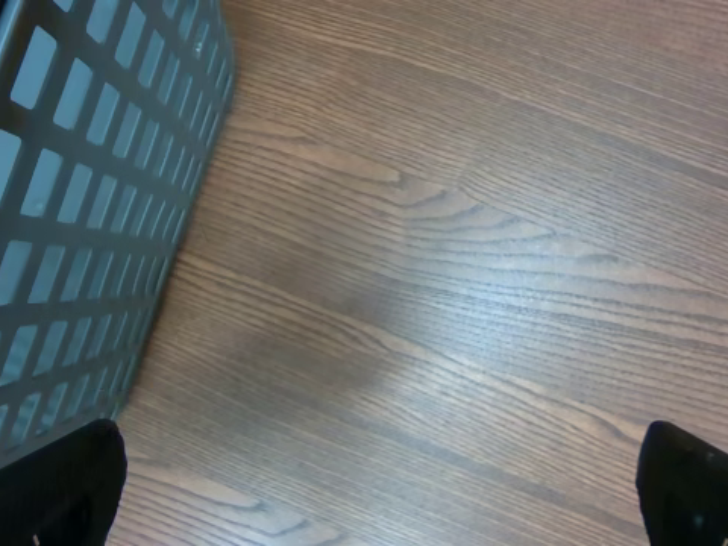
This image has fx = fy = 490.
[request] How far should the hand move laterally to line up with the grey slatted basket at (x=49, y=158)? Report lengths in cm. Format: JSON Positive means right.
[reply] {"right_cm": -12.3}
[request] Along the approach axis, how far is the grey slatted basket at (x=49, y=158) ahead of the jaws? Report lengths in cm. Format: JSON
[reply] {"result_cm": 11.5}
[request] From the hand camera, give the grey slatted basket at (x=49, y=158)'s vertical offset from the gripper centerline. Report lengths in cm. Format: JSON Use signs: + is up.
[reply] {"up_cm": 3.0}
